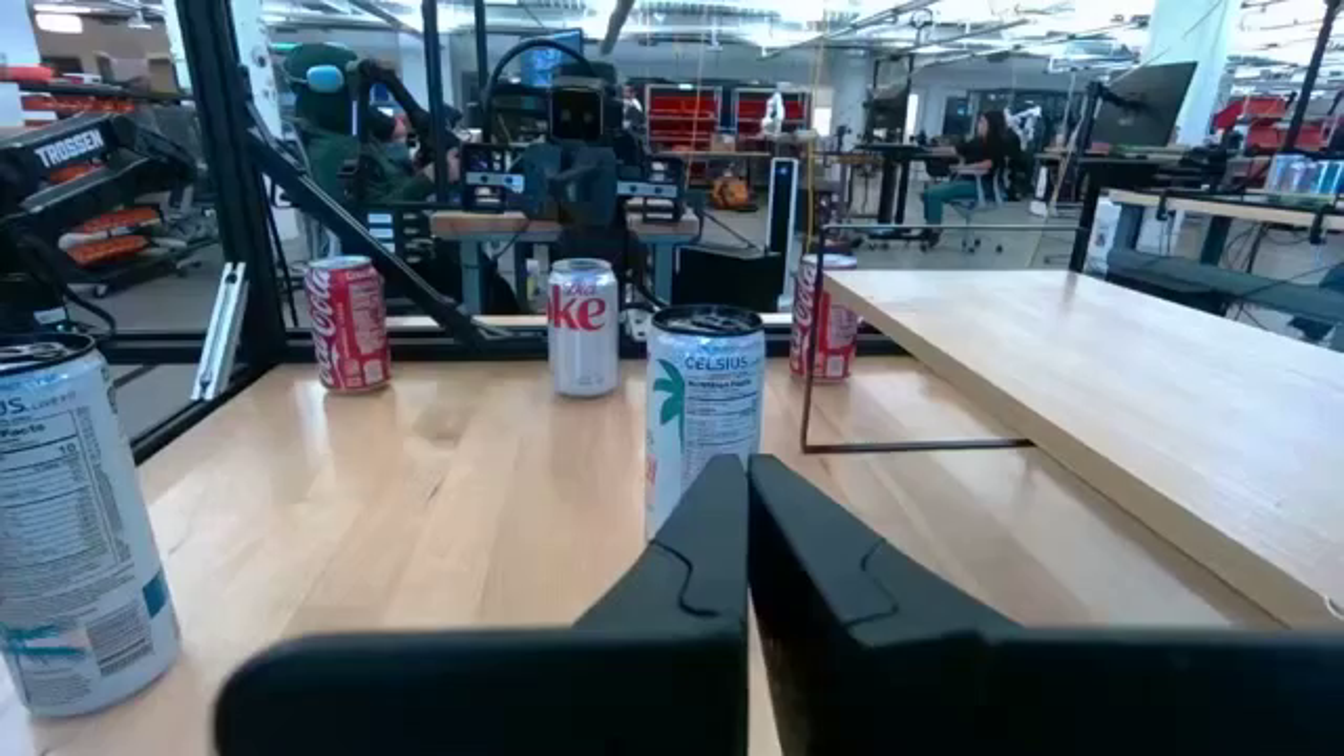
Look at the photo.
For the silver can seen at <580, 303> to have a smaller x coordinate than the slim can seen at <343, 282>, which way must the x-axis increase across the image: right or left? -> left
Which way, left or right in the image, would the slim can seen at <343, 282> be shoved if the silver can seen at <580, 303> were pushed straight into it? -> left
